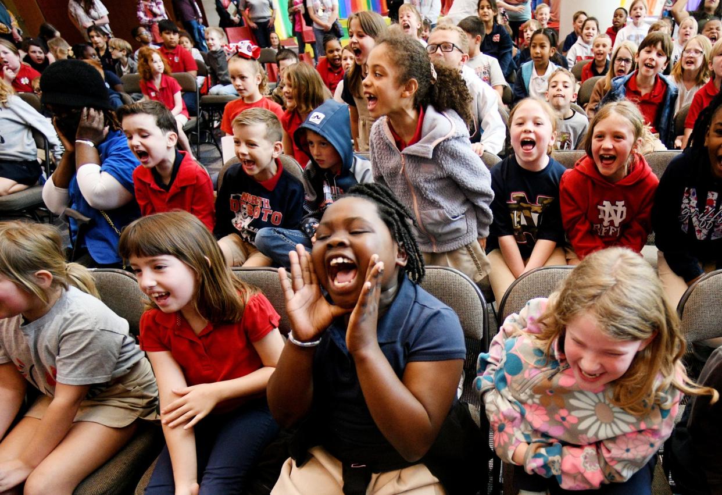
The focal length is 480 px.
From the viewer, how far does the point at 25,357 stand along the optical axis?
1409mm

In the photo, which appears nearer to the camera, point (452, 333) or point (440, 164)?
point (452, 333)

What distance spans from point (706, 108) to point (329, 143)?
1.42 m

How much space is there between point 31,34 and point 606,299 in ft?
37.0

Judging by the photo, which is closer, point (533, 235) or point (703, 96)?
point (533, 235)

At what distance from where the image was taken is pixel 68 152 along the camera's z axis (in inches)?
86.1

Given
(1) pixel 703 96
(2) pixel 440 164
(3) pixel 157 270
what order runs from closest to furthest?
(3) pixel 157 270, (2) pixel 440 164, (1) pixel 703 96

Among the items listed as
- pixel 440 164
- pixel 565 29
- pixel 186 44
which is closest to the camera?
pixel 440 164

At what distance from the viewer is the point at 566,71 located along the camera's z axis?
9.57 ft

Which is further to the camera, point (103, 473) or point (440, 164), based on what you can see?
point (440, 164)

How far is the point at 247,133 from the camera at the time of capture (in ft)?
6.89

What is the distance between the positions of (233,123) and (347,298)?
4.83 feet

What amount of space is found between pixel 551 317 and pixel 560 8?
8334mm

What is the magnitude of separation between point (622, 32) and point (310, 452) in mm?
6227

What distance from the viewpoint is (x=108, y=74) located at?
199 inches

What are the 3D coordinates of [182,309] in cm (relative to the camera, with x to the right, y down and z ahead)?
(-51, 18, 136)

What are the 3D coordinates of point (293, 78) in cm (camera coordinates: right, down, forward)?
(-41, -104, 293)

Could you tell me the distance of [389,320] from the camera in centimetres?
108

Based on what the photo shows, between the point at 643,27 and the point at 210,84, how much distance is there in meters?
5.31

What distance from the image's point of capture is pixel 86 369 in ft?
4.39

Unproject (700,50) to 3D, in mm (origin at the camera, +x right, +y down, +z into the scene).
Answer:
(2447, -1419, 3432)

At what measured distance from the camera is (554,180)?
2.02m

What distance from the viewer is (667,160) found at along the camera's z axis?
2.21 meters
